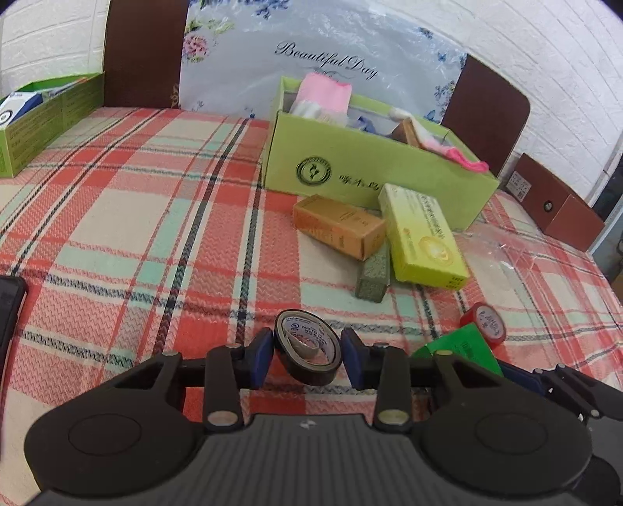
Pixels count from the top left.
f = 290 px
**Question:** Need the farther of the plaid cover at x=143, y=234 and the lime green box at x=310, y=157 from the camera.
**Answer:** lime green box

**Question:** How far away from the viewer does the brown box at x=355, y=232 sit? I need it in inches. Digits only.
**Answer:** 8.8

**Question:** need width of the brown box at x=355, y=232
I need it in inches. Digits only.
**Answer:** 1.6

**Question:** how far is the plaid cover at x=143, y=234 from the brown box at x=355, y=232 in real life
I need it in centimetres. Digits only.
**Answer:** 17.8

